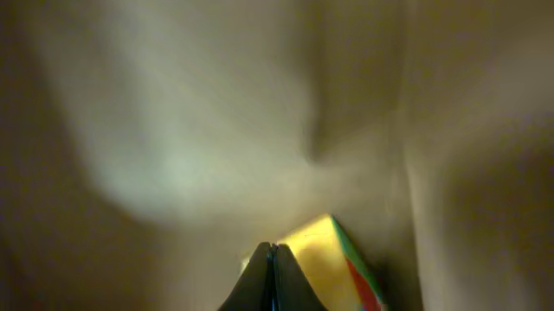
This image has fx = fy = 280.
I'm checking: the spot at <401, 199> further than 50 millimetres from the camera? yep
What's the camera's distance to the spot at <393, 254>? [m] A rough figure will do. 0.14 metres or so.
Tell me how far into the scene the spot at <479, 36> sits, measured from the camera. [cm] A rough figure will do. About 10 centimetres.
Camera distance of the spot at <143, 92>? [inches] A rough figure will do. Roughly 4 inches.
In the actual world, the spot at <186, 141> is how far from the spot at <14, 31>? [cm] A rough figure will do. Somewhere around 7 centimetres.
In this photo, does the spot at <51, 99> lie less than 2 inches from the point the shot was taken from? nope
